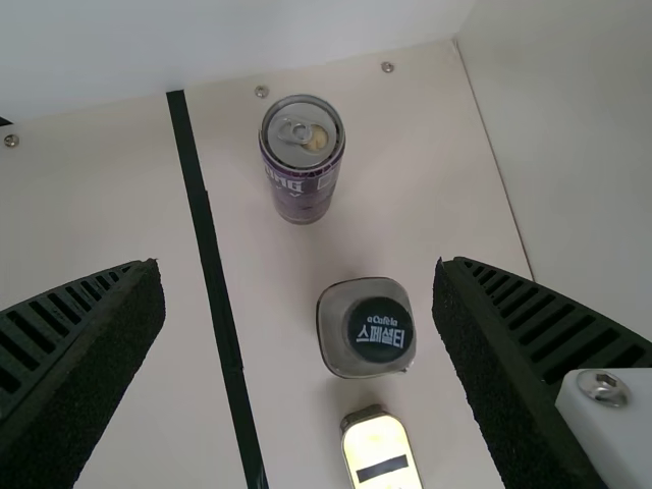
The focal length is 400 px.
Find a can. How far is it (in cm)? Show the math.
Position in the image: (302, 140)
Opposite edges: (263, 159), (340, 159)
Apparent size = 340 - 263 = 77 px
Actual size ≈ 5.1 cm
Depth = focal length · actual size / apparent size = 400 · 5.1 / 77 = 26.5 cm
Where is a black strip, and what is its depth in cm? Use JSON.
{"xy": [198, 196], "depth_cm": 40.1}
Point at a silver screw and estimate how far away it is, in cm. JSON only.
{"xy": [598, 384], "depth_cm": 6.1}
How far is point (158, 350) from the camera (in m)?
0.373
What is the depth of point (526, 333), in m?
0.079
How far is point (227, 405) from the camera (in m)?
0.369
